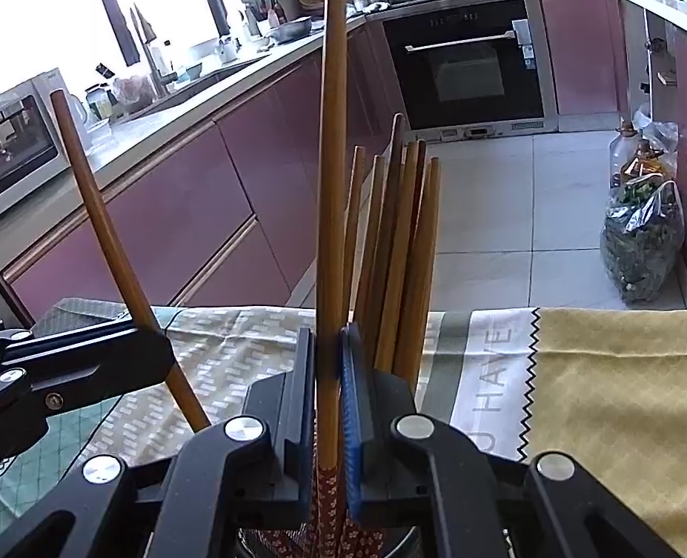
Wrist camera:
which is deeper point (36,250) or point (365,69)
Point (365,69).
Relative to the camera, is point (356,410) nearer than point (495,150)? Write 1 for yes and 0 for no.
1
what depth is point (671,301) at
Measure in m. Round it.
1.1 m.
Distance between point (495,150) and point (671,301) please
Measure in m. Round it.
1.4 m.
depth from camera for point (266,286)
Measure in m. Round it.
1.4 m.
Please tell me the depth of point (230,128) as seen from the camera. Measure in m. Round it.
1.2 m.
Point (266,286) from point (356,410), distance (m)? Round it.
1.3 m.
